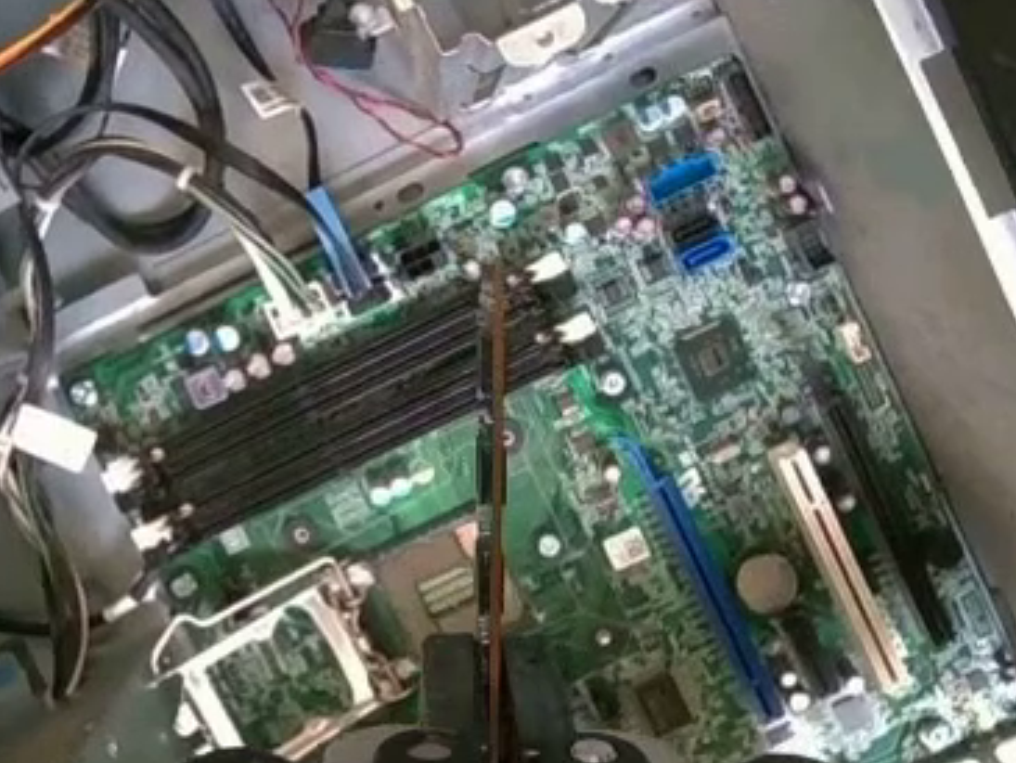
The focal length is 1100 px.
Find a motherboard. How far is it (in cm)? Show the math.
Pixel: (744, 572)
Edge pixels: (178, 679), (893, 384)
Size in the image = sqrt((893 - 178)^2 + (679 - 384)^2) = 773 px
True size: about 24.9 cm
Depth = focal length * true size / size in the image = 1100 * 24.9 / 773 = 35.4 cm
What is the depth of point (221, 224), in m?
0.367
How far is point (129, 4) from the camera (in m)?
0.301
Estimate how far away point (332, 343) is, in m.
0.356
